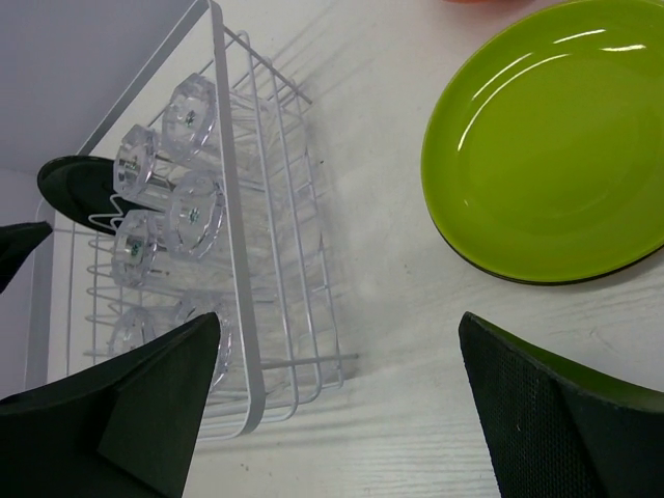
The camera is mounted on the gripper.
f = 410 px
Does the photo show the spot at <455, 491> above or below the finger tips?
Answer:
The spot at <455, 491> appears below the finger tips in the photo.
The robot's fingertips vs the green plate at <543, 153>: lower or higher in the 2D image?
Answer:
In the 2D image, the robot's fingertips appear lower than the green plate at <543, 153>.
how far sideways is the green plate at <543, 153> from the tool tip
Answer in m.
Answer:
Just about 0.114 meters right.
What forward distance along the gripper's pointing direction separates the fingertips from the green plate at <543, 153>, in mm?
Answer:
107 millimeters or so.
